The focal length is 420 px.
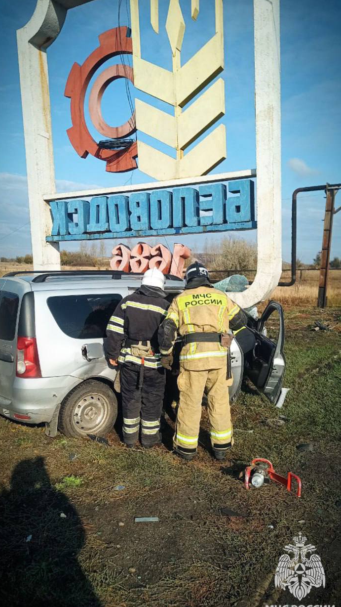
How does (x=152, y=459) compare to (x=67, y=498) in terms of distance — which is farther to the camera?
(x=152, y=459)

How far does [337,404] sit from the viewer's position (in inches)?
215

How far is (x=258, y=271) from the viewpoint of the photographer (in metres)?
7.49

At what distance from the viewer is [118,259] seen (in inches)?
381

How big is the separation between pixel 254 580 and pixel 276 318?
11523 millimetres

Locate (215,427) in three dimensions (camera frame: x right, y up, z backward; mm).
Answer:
(434, -1184, -4015)

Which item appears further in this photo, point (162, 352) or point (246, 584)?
point (162, 352)

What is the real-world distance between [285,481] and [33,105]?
9.74 metres

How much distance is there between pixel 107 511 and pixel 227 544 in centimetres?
95

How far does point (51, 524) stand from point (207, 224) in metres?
6.22

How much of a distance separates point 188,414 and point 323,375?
375 centimetres

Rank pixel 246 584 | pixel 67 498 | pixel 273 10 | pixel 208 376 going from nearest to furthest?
pixel 246 584 → pixel 67 498 → pixel 208 376 → pixel 273 10

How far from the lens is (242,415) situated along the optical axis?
17.2ft

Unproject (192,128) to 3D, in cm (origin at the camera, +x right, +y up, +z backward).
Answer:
(42, 335, -811)

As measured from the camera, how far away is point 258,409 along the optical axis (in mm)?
5434

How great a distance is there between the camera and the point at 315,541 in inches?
112

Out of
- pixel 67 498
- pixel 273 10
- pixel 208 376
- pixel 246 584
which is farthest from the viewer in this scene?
pixel 273 10

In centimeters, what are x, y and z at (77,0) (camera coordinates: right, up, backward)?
(-201, 657, -919)

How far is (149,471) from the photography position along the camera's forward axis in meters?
3.80

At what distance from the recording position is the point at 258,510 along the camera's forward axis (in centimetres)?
321

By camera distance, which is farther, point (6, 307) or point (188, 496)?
point (6, 307)

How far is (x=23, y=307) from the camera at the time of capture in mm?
4067

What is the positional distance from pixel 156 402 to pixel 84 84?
28.7 ft
